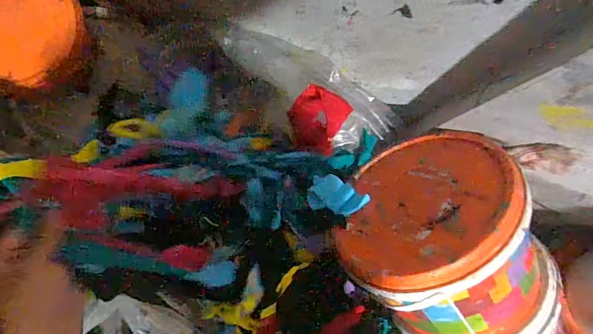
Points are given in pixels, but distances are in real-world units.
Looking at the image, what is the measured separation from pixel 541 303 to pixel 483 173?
181 mm

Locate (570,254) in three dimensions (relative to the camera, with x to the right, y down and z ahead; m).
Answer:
(0.403, 0.128, 0.588)

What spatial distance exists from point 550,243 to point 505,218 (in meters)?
0.312

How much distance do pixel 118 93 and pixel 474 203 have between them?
1.971ft

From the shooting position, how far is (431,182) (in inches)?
18.48

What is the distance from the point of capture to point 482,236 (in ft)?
1.252

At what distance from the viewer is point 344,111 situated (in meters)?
0.560

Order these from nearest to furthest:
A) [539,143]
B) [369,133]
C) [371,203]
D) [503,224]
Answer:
[503,224]
[539,143]
[371,203]
[369,133]

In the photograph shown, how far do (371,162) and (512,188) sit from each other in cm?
18.8

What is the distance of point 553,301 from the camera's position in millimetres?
479

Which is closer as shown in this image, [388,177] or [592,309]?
[388,177]

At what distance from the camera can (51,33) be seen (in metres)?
0.654

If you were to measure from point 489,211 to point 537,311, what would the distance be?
17.2 centimetres

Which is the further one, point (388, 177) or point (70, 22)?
point (70, 22)

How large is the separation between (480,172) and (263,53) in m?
0.358

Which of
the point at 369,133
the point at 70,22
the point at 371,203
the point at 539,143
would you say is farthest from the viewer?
the point at 70,22

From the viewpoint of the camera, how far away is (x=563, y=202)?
577 mm

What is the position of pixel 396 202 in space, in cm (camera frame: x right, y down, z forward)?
(12.0, 4.2, 47.9)

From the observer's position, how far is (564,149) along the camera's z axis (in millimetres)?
404

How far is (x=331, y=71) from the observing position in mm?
588

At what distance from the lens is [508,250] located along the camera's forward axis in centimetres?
37.6

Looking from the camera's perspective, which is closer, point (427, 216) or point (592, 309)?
point (427, 216)

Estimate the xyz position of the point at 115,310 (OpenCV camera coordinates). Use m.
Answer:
(-0.344, 0.272, 0.761)
